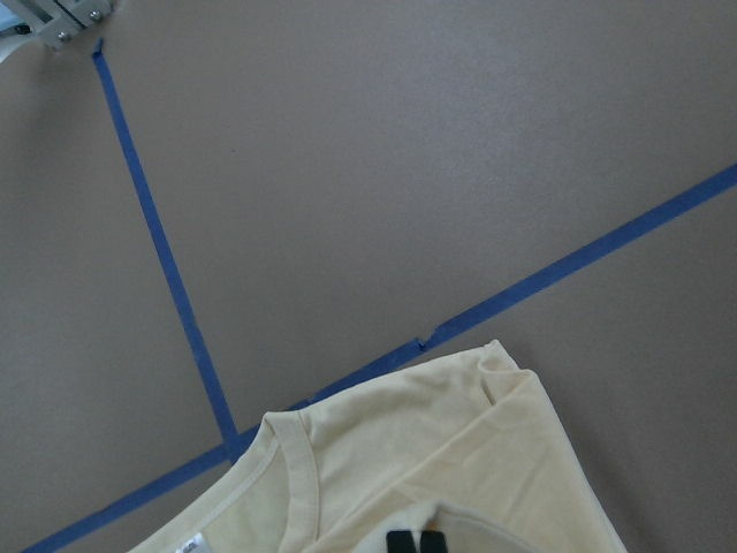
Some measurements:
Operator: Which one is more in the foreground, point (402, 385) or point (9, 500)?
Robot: point (402, 385)
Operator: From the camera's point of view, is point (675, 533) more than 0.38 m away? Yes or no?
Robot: No.
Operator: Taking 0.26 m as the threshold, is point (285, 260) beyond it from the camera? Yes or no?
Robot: Yes.
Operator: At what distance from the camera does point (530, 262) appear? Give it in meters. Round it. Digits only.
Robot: 0.30
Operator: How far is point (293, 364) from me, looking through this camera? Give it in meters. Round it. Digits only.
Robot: 0.32
